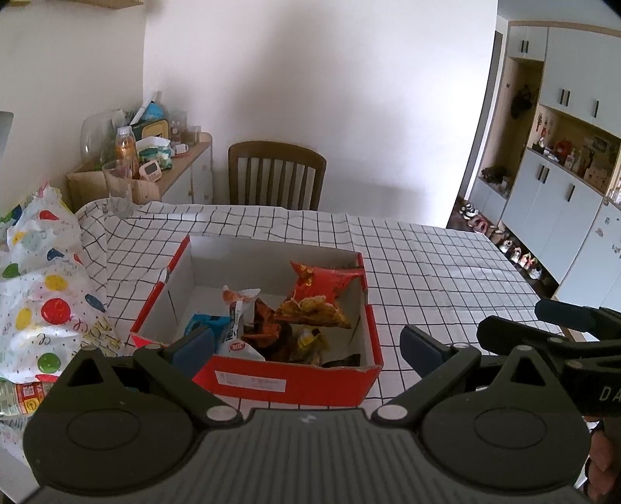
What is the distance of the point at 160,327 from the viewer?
34.0 cm

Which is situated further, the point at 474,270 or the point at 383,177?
the point at 383,177

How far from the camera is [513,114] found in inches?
89.80

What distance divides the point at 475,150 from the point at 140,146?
3.203 metres

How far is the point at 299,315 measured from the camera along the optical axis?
14.72 inches

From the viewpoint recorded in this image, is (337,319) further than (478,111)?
No

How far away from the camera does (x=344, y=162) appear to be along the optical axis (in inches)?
51.51

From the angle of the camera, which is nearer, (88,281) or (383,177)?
(88,281)

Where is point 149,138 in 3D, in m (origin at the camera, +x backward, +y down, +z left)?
(-0.818, -0.403, 0.534)

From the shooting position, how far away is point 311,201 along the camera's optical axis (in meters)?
1.275

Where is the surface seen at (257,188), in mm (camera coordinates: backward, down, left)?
(-1334, -328, 233)

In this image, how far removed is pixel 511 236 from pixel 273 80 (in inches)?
98.86

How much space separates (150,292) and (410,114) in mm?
1260

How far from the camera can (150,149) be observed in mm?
806

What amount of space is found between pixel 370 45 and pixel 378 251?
960 millimetres

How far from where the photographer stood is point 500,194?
240.8 centimetres

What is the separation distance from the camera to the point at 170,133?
1046 mm

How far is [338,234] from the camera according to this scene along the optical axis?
68.3cm

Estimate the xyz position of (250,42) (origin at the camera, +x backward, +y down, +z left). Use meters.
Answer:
(-0.954, -0.905, 0.237)

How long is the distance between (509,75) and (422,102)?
2234mm

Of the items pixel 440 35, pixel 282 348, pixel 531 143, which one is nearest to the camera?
pixel 282 348

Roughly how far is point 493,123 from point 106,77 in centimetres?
334.1

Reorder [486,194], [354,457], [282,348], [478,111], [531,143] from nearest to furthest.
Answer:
[354,457], [282,348], [478,111], [531,143], [486,194]
